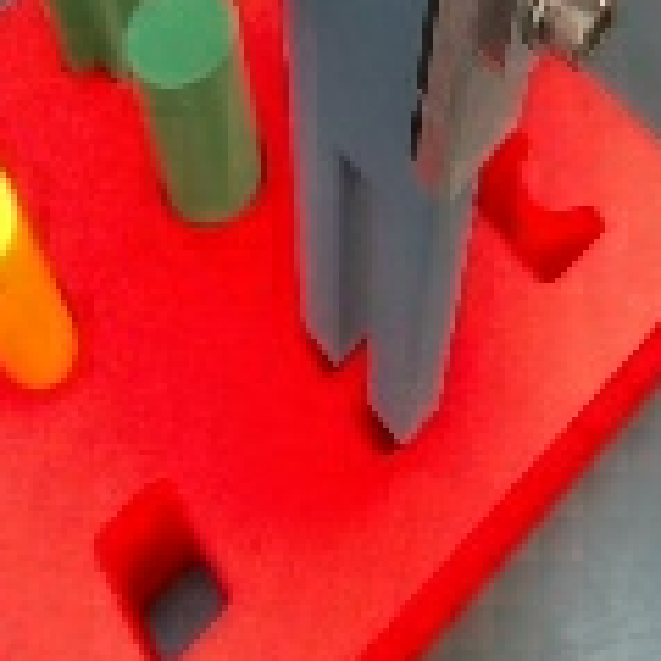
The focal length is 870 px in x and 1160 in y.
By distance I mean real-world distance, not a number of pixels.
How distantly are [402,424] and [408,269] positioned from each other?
0.177ft

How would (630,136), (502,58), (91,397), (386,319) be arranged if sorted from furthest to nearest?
(630,136) → (91,397) → (386,319) → (502,58)

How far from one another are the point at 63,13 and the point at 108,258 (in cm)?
6.9

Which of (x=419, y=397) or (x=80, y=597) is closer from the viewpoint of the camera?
(x=419, y=397)

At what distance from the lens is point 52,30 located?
0.319m

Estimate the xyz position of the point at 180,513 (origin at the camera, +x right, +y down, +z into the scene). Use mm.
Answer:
(-44, 40, 258)

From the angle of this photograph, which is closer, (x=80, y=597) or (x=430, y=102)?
(x=430, y=102)

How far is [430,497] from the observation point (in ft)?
0.787

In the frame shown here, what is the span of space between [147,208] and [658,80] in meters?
0.209

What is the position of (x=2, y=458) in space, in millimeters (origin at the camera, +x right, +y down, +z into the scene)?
(-95, 28, 253)

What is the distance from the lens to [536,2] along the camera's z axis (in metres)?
0.105

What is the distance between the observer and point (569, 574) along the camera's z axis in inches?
11.00

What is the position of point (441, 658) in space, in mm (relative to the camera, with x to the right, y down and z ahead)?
(33, 74, 273)

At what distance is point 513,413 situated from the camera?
247 mm

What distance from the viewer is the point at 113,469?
0.819ft

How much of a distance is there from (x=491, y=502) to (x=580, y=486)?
0.064 metres

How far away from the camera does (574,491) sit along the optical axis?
289mm

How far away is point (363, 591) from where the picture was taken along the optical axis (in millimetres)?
231

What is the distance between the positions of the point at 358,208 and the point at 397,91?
0.153ft

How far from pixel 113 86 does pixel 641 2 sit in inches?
8.80

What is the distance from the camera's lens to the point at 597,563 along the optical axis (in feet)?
0.918

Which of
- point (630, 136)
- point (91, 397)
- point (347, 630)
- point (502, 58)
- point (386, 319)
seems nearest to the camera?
point (502, 58)

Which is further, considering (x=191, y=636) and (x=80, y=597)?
(x=191, y=636)
